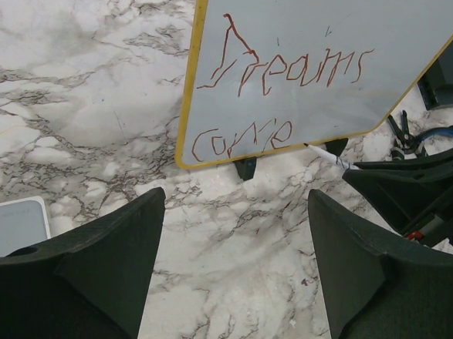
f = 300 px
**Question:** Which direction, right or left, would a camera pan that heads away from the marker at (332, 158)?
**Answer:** Left

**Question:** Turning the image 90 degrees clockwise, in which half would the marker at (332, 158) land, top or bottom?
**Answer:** Bottom

